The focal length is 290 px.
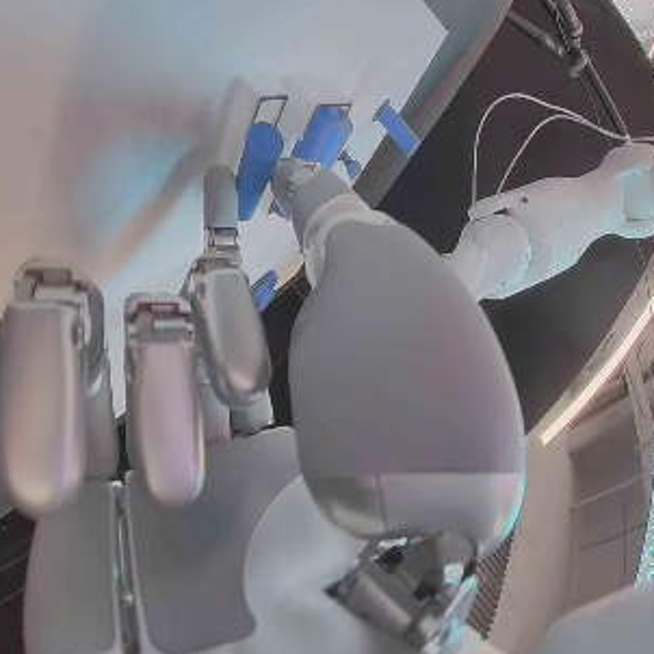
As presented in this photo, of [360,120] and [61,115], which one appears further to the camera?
[360,120]

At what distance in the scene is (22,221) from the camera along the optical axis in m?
0.057

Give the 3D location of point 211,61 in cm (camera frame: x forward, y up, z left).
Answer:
(7.7, 7.3, 3.8)

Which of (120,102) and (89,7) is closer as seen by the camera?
(89,7)

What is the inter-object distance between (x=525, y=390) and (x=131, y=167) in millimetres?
1349

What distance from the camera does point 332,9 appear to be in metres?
0.100

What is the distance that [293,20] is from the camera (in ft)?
0.295

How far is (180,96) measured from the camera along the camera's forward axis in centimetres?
7.8

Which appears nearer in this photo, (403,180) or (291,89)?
(291,89)

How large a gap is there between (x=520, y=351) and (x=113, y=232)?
48.75 inches

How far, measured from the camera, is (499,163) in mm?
585

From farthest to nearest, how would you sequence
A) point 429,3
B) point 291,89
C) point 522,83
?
point 522,83, point 429,3, point 291,89

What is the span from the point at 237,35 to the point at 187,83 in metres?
0.023

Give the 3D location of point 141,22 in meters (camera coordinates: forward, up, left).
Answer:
(0.049, 0.064, 0.048)

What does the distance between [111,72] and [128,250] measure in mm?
77

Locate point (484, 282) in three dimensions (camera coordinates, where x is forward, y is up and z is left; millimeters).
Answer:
(336, 37, -194)

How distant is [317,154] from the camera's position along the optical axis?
5.52 inches

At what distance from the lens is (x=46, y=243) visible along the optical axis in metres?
0.071

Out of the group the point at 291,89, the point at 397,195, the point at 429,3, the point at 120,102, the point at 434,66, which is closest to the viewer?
the point at 120,102

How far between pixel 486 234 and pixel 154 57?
365mm

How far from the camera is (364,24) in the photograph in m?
0.126

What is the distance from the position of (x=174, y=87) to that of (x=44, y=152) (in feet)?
0.151

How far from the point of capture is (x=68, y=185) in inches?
2.54
